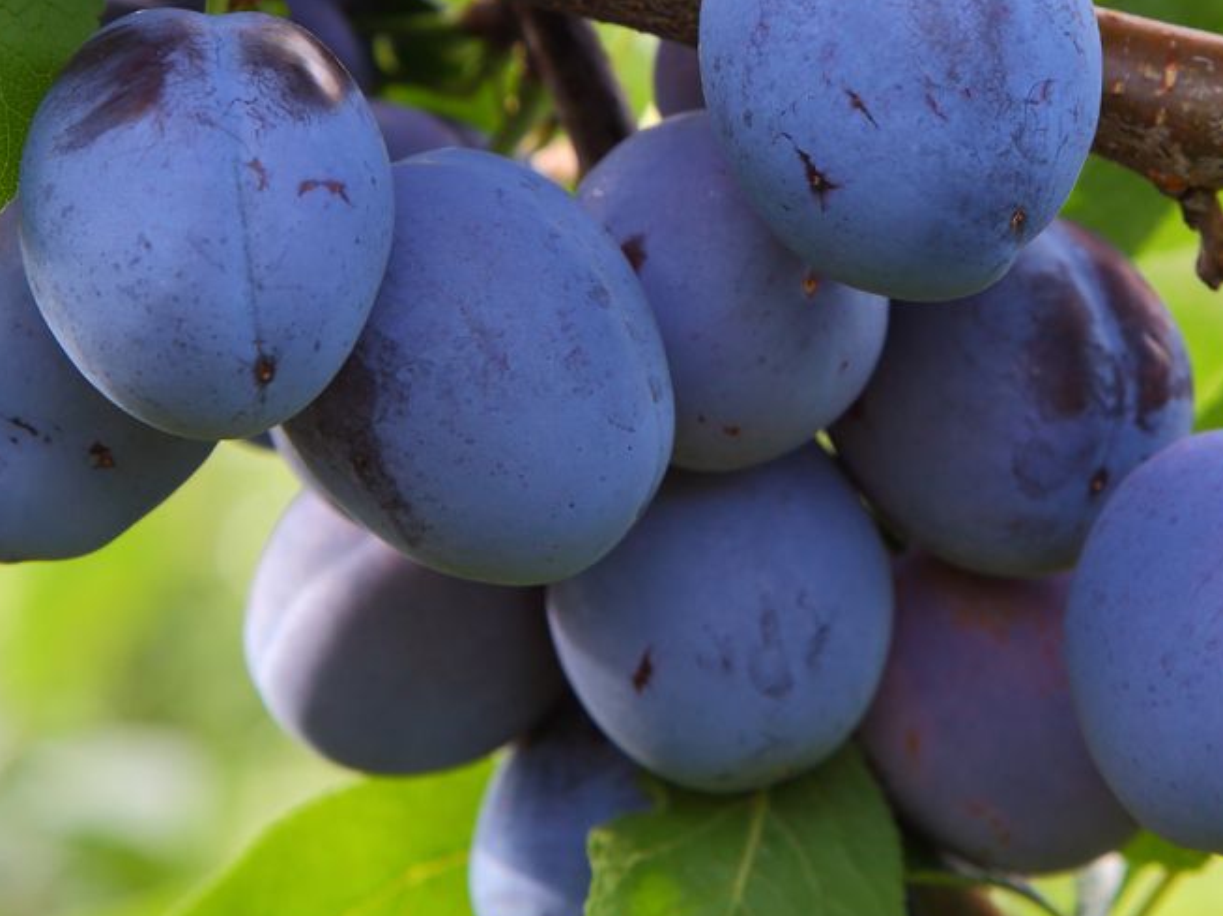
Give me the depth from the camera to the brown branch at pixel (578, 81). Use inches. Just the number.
12.3
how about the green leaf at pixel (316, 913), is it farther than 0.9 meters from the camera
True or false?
False.
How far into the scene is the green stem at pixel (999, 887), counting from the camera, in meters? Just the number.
0.320
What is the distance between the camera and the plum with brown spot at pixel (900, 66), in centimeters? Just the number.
24.7
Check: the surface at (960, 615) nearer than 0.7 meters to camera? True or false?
True.
